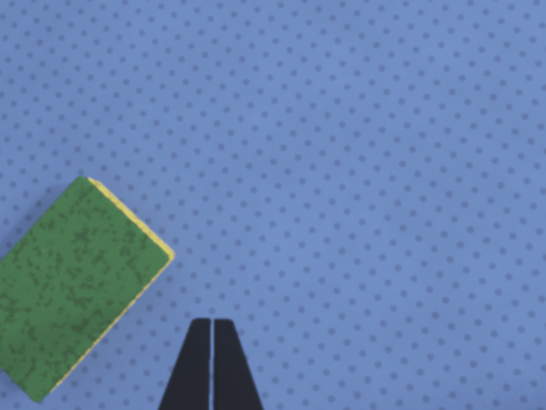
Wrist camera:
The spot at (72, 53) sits 20.0 cm from the camera.
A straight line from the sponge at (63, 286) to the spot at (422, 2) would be 25.2 cm long.
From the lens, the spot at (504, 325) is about 22.3 cm away.
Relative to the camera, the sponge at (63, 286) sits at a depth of 17.0 cm.
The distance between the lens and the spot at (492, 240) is 22.4 cm.
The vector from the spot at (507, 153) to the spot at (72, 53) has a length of 25.4 cm.
